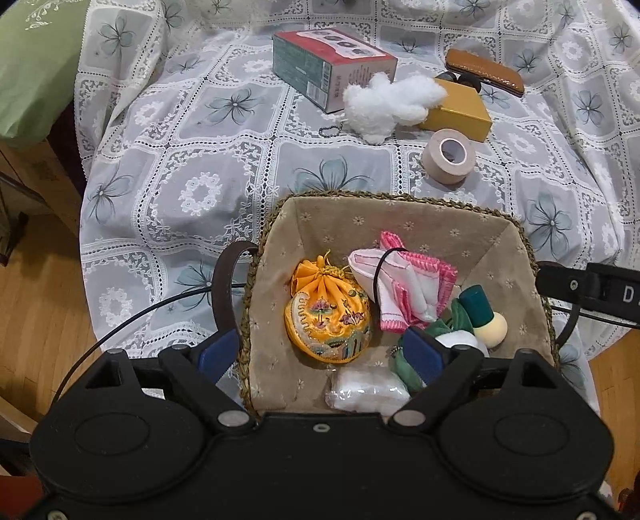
(1) Checking: how far is the point at (474,269) from my camera right now in m?
Solution: 0.273 meters.
(2) For this image, determine the depth of the point at (210,362). Report lengths in m.
Solution: 0.101 meters.
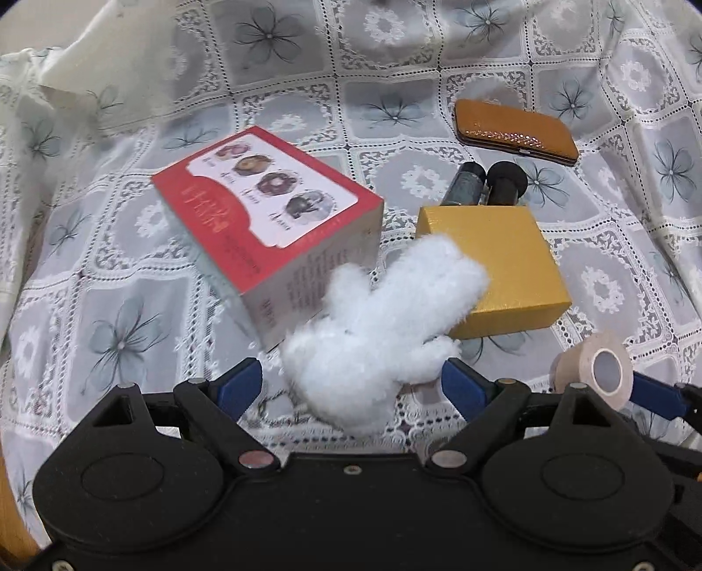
(3) Checking: how far is the point at (378,86) from my camera right now in m?
Solution: 0.314 meters.
(4) For this image, determine the depth of the point at (580,140). Report lengths in m.
Solution: 0.303 meters.
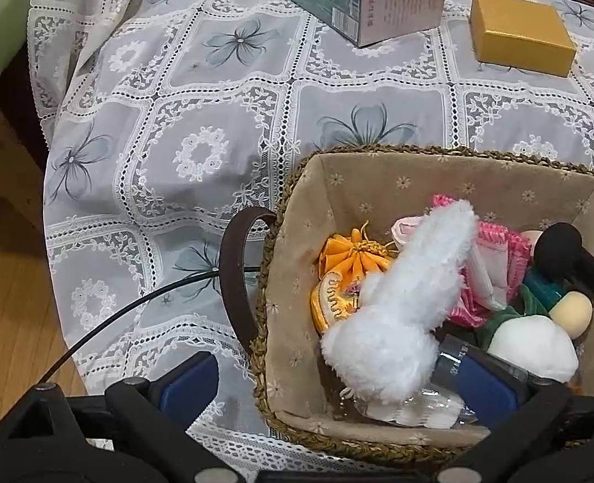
(5) Checking: how far is the point at (400,332) from my camera right now in m?
Solution: 0.179 meters.
(6) For this image, determine the depth of the point at (152,43). Report lengths in m.
Solution: 0.351 meters.
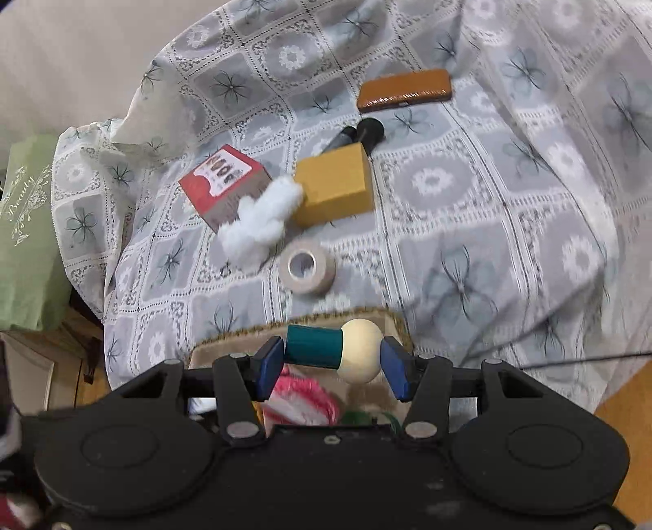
(7) Checking: how far is the point at (455,245) from my camera right now in m?
Solution: 0.246 meters.
(8) For this image, determine the depth of the point at (343,221). Report lengths in m.
Solution: 0.309 meters.
